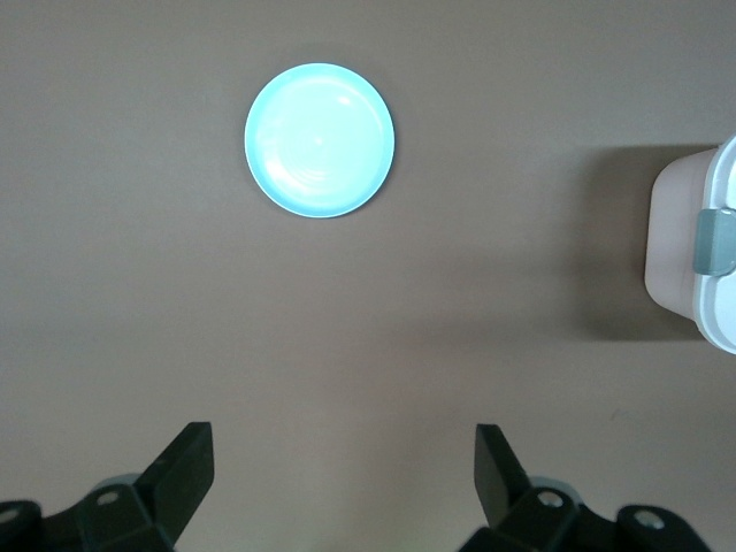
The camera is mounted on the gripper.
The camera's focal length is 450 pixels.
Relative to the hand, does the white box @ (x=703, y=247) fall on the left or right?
Right

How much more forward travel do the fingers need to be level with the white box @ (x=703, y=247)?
280 millimeters

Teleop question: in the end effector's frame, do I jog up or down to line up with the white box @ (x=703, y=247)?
Up

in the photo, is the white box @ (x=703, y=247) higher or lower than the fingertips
Higher

